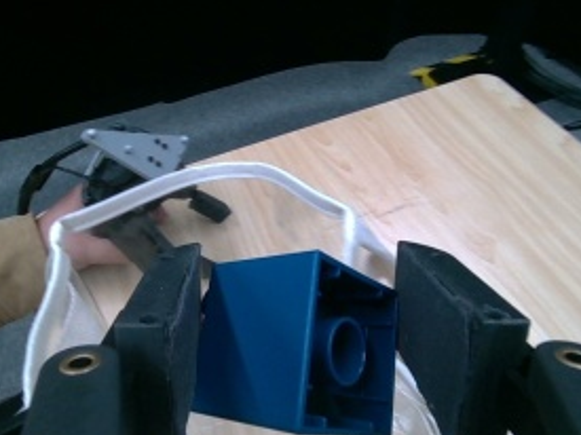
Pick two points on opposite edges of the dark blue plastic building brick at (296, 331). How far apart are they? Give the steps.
Real size ≈ 3.3 cm
Edge pixels: (291, 431), (301, 254)
Size in pixels = √((301 - 291)² + (431 - 254)²) = 177 px
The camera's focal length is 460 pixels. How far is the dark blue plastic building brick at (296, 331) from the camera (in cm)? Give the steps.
Distance = focal length · real size / size in pixels = 460 · 3.3 / 177 = 8.6 cm
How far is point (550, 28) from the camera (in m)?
1.426
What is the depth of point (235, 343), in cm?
9.5
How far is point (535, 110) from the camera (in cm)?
53.3
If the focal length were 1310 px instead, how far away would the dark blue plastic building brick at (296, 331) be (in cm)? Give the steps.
Distance = focal length · real size / size in pixels = 1310 · 3.3 / 177 = 24.4 cm
